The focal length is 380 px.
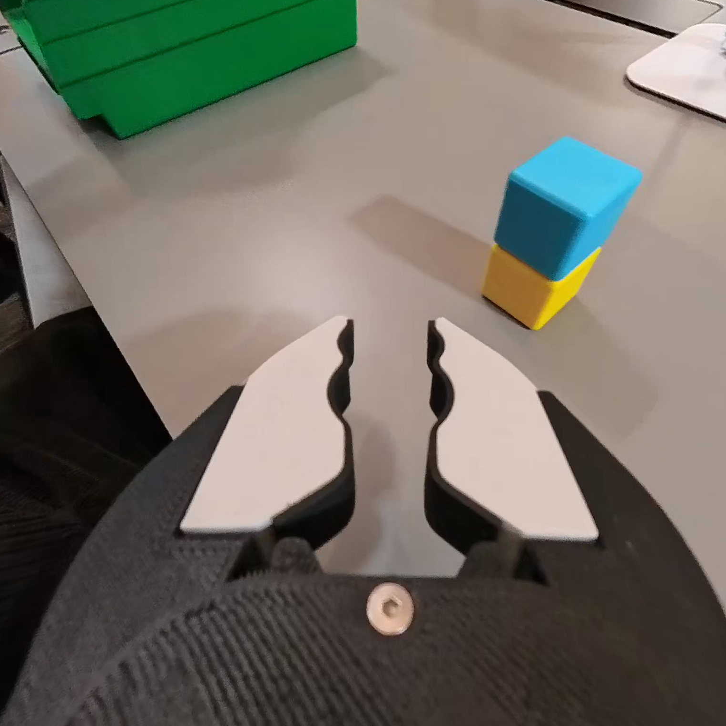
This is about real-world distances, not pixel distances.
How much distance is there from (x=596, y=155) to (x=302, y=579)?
19.3 centimetres

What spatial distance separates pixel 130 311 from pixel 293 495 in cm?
23.1

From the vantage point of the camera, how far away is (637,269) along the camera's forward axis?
0.742ft

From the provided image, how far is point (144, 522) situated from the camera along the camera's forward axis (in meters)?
0.07

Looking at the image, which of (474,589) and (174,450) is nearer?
(474,589)

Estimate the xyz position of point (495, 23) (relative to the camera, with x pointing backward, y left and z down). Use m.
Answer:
(-0.407, -0.153, -0.388)

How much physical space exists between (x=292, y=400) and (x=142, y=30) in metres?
0.36

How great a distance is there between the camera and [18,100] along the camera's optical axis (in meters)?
0.41

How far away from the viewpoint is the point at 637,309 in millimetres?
213

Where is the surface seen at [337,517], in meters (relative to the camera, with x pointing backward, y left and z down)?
(-0.077, 0.004, 0.030)

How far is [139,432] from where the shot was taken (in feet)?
0.99

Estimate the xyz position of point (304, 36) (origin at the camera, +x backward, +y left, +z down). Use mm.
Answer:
(-367, 55, -321)

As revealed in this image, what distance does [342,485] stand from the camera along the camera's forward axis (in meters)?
0.07

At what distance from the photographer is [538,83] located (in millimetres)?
340

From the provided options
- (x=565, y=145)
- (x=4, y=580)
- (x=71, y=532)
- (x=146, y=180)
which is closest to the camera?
(x=565, y=145)

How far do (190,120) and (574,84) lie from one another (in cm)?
36.2

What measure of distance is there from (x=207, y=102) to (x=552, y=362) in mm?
385

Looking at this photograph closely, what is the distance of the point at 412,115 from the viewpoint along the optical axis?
33.1cm

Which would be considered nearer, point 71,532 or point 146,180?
point 71,532

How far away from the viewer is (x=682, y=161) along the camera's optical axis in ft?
0.89

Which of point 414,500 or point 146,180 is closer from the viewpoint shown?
point 414,500

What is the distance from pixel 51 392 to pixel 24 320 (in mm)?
1158

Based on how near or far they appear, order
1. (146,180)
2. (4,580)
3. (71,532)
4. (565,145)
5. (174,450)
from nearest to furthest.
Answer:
(174,450) → (565,145) → (4,580) → (71,532) → (146,180)
